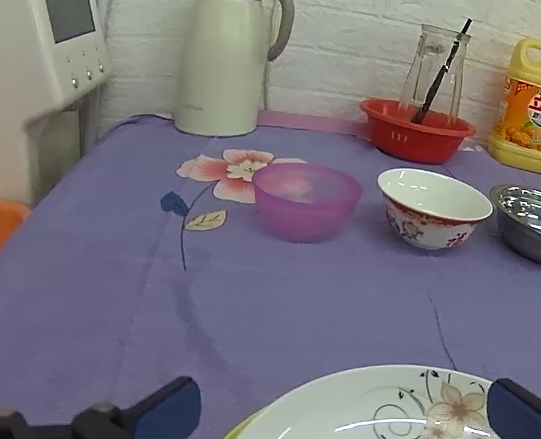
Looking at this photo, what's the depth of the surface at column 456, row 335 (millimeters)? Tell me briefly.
About 300 mm.
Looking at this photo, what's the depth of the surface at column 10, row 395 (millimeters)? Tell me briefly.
About 220 mm.
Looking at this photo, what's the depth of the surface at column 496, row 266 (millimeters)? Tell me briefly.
About 394 mm.
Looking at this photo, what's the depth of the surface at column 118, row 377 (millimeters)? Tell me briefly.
About 245 mm.
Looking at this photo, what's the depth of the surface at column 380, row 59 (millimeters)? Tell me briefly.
About 746 mm.
